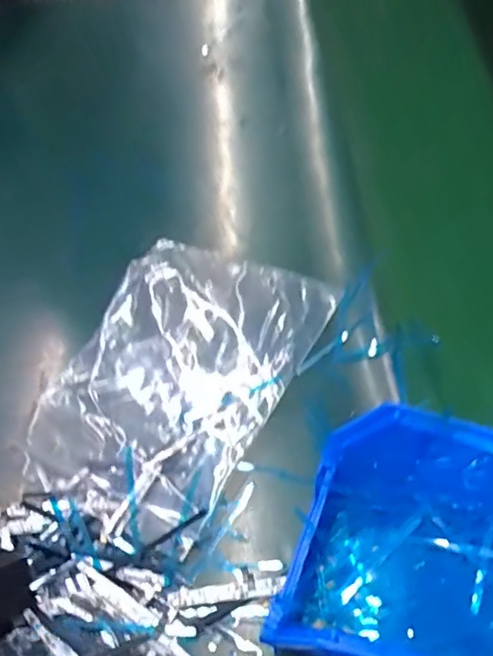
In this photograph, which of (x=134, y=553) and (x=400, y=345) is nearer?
(x=134, y=553)

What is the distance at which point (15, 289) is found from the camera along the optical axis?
107.7 centimetres

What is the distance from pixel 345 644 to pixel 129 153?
2.784 ft

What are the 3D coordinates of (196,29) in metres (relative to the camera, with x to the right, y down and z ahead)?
(-0.054, -0.315, 0.791)

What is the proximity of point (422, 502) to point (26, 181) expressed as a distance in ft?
2.696

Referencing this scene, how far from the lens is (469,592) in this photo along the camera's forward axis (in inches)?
9.40

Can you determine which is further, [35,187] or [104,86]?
[35,187]

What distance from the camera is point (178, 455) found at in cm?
32.2

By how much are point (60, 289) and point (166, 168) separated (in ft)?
1.002

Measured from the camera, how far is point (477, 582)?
0.790 feet

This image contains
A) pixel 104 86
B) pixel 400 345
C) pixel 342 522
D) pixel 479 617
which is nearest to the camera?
pixel 479 617

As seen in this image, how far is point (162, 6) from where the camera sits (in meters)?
0.725

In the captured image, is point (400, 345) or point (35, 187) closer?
point (400, 345)

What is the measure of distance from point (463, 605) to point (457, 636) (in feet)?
0.046

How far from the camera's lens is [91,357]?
0.361 meters

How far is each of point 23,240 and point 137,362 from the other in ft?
2.407

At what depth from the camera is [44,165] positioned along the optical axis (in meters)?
0.923

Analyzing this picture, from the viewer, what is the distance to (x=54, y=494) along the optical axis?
31.0 cm

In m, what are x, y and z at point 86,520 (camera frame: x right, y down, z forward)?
(-0.084, 0.104, 0.301)

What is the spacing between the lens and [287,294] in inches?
15.21

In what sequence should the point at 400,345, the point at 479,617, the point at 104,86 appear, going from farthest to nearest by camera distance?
the point at 104,86 > the point at 400,345 > the point at 479,617

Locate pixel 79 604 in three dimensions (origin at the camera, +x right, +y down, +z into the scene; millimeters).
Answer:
(-80, 134, 264)

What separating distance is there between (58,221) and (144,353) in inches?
28.34
